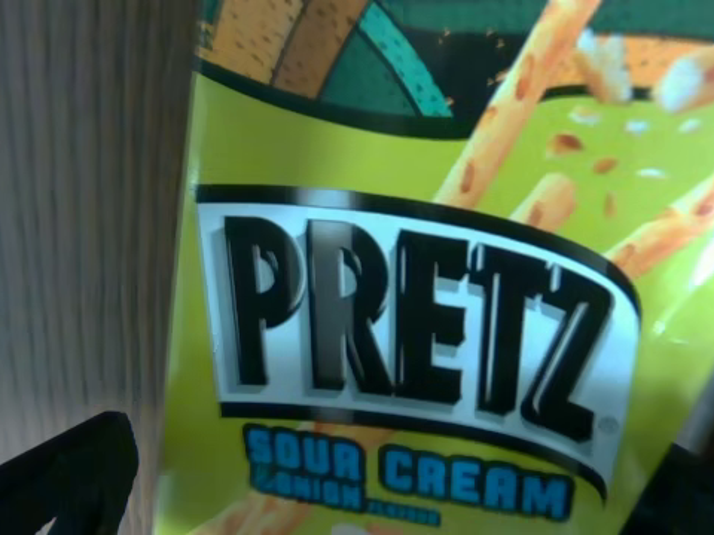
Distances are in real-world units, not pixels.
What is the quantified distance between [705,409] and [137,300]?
0.12 m

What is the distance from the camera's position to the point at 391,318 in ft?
0.23

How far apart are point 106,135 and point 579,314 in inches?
3.87

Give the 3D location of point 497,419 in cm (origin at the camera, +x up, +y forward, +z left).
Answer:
(-2.2, 6.9, -2.0)

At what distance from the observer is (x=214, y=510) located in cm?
9.0

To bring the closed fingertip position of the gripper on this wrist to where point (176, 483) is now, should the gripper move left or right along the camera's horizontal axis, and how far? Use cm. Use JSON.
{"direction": "left", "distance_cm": 3.4}

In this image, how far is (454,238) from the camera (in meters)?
0.06

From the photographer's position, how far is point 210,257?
74 millimetres

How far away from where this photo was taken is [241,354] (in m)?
0.08

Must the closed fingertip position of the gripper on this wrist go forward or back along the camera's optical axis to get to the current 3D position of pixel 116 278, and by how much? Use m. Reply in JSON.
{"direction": "forward", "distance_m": 0.019}

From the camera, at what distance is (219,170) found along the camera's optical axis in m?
0.07

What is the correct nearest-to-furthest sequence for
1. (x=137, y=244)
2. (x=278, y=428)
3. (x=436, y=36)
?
1. (x=436, y=36)
2. (x=278, y=428)
3. (x=137, y=244)

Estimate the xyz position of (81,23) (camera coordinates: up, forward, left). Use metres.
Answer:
(0.049, 0.097, 0.056)

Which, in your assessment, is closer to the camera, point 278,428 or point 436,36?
point 436,36

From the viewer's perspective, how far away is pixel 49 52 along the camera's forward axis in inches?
3.96

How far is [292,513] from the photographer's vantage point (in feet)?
0.28

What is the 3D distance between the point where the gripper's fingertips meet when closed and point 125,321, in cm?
6.3

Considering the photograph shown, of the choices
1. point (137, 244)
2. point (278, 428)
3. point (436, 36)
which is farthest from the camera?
point (137, 244)

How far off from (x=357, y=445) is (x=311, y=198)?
0.130ft

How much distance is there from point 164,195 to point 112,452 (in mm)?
52

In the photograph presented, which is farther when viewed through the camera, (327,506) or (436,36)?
(327,506)

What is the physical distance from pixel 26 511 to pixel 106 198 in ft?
0.21

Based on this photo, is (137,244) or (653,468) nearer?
(653,468)

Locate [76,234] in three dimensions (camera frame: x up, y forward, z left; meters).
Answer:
(0.008, 0.113, 0.066)

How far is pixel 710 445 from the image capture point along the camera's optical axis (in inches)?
3.50

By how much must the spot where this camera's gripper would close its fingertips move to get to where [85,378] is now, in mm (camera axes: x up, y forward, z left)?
(5, 32, 71)

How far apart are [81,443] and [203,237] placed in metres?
0.04
